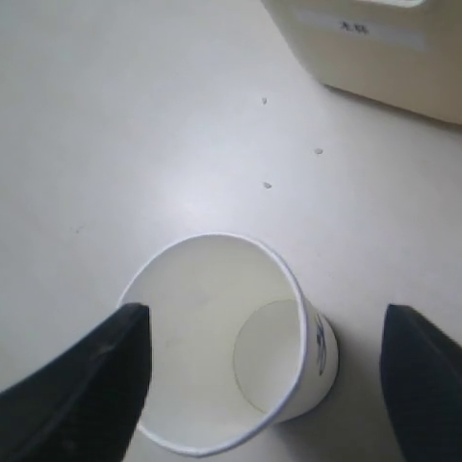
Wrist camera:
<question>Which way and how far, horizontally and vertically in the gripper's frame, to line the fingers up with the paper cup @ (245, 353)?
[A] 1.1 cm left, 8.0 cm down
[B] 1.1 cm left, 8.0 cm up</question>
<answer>[A] 1.1 cm left, 8.0 cm down</answer>
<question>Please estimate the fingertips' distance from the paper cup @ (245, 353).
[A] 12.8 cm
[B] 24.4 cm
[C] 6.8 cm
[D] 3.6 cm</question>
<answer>[A] 12.8 cm</answer>
